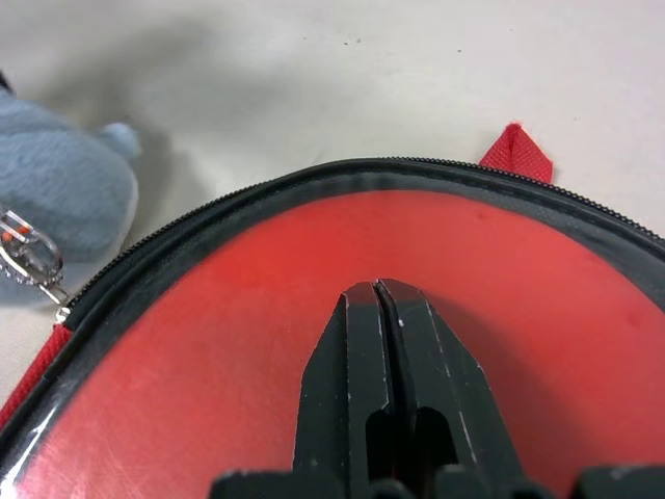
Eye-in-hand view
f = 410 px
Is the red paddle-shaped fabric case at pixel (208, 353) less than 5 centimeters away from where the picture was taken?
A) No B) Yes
A) No
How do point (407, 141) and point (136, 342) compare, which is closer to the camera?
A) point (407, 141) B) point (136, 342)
B) point (136, 342)
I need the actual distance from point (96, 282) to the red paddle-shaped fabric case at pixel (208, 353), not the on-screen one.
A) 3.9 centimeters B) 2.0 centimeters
A) 3.9 centimeters
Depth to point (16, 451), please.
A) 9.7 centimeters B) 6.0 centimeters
A) 9.7 centimeters
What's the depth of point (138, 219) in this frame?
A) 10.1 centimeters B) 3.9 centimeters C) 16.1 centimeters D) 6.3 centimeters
C) 16.1 centimeters
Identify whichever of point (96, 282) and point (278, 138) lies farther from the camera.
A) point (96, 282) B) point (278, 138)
B) point (278, 138)
